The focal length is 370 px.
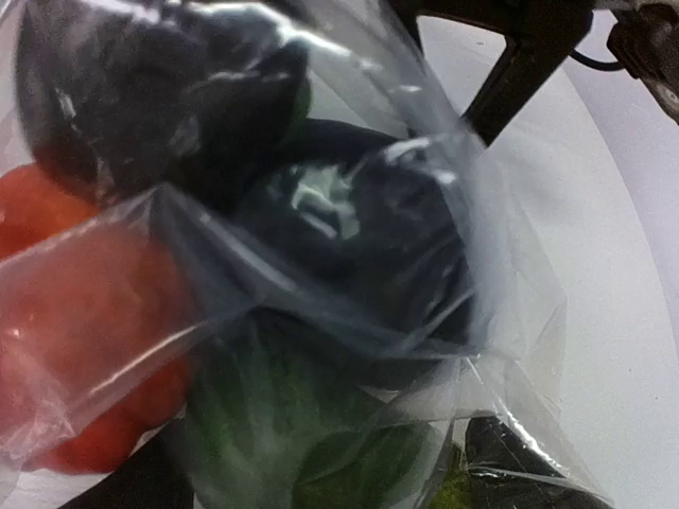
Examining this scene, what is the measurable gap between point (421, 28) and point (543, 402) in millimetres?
308

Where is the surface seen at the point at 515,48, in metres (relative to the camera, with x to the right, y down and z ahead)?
(0.056, -0.063, 0.090)

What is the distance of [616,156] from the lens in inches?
14.06

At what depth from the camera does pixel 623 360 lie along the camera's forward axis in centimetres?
21.1

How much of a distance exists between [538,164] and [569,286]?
0.333ft

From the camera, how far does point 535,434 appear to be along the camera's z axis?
158 mm

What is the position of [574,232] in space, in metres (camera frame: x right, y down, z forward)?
(0.186, -0.017, 0.238)

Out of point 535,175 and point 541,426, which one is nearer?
point 541,426

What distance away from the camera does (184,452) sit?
8.2 centimetres

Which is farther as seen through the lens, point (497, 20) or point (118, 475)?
point (497, 20)

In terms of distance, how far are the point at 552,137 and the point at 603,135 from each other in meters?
0.186

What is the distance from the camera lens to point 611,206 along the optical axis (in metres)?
0.288

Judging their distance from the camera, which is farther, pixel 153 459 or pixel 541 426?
pixel 541 426

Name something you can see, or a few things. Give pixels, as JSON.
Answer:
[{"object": "food", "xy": [74, 339]}]

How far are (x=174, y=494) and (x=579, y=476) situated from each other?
22.2 cm

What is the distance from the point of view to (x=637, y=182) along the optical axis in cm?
33.3

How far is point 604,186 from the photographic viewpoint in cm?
29.7

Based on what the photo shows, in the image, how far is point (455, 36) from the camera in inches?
11.61
